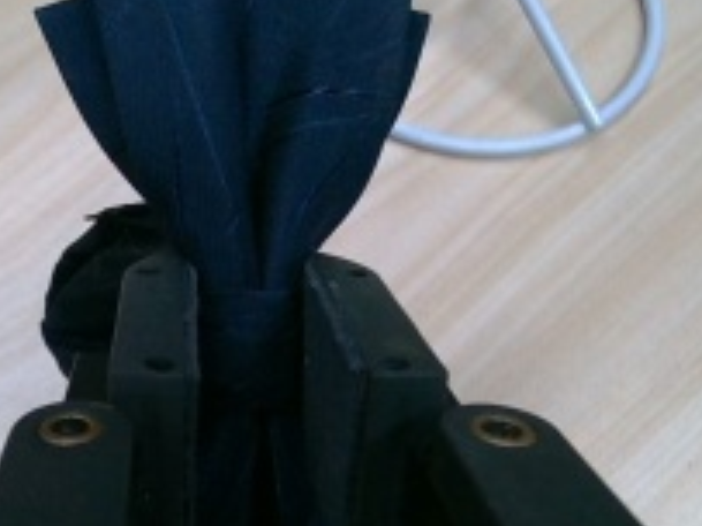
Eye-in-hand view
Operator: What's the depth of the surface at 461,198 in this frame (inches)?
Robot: Depth: 10 in.
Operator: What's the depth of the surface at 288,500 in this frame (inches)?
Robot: Depth: 4 in.
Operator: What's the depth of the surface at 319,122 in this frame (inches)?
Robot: Depth: 4 in.
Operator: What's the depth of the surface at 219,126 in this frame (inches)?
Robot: Depth: 4 in.
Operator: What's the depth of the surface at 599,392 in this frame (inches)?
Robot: Depth: 9 in.
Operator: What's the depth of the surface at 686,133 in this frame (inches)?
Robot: Depth: 11 in.
